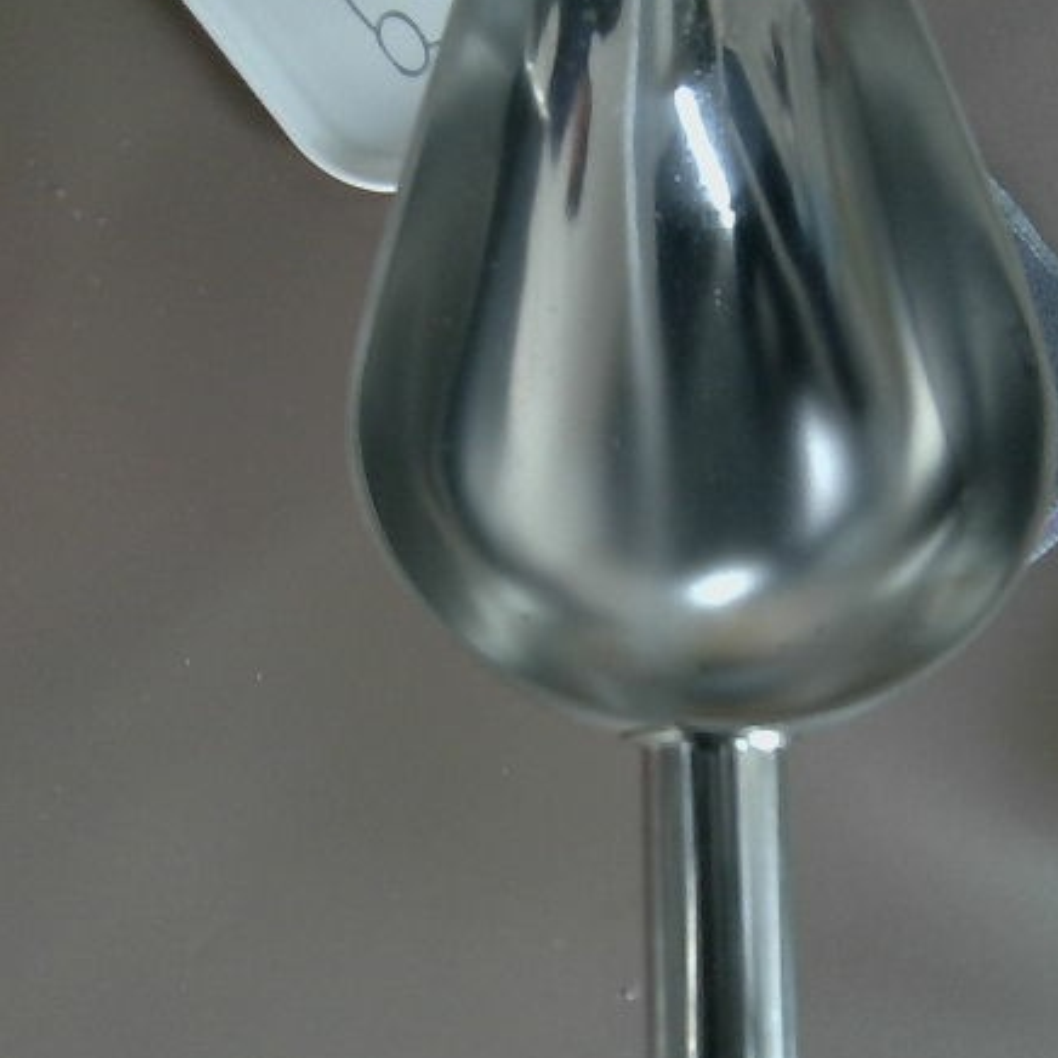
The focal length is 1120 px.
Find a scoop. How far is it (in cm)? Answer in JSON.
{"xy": [704, 416], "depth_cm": 10.7}
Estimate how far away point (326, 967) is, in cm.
40.1
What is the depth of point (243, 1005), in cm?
40.3
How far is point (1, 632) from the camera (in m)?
0.362
